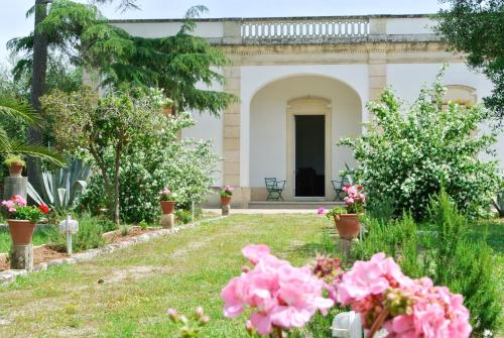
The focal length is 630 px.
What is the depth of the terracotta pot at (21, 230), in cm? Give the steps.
Edge pixels: (7, 223), (36, 223)
Actual size ≈ 29.7 cm
Size in the image = 36 − 7 = 29 px
Distance = focal length × actual size / size in the image = 630 × 29.7 / 29 = 645.2 cm
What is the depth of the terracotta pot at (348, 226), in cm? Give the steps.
Edge pixels: (334, 223), (360, 223)
Actual size ≈ 30.1 cm
Size in the image = 360 − 334 = 26 px
Distance = focal length × actual size / size in the image = 630 × 30.1 / 26 = 729.3 cm
